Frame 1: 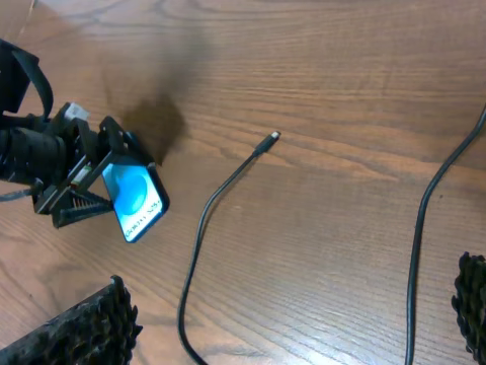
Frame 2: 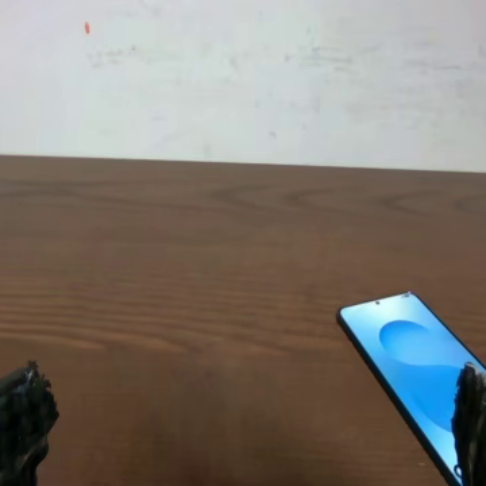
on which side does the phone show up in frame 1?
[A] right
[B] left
B

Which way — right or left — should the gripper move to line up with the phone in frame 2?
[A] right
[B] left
A

